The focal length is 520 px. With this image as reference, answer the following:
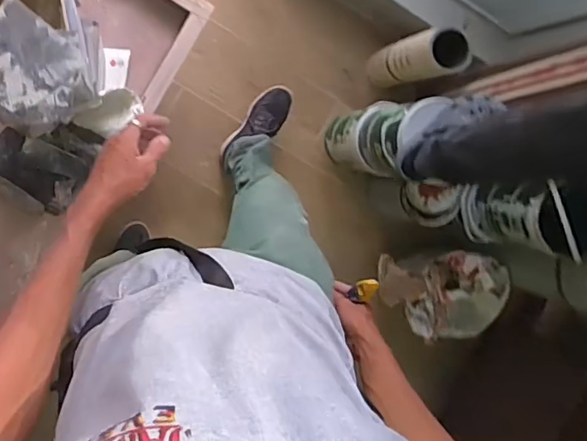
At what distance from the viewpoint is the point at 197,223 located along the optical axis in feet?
4.539

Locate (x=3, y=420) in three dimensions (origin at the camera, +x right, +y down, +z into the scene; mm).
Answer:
(-225, 154, 388)

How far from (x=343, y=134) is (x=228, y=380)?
1089mm

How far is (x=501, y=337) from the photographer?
5.759ft

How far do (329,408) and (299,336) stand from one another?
5.31 inches

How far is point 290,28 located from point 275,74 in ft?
0.416

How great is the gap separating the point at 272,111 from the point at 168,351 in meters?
0.999

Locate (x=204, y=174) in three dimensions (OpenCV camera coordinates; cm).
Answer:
(-24.6, -12.7, 136.1)

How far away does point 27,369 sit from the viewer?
16.64 inches

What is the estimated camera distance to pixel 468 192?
137.2 centimetres

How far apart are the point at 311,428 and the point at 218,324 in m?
0.129

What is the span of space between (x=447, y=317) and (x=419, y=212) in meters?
0.272

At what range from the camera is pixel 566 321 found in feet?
5.078

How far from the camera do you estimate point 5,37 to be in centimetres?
48.2

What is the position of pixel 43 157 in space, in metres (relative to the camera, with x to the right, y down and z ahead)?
(-0.470, -0.116, 0.894)

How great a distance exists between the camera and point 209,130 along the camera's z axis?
133.9 cm

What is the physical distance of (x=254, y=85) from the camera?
1372 mm

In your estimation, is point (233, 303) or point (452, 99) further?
point (452, 99)

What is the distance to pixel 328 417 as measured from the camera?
1.119 ft
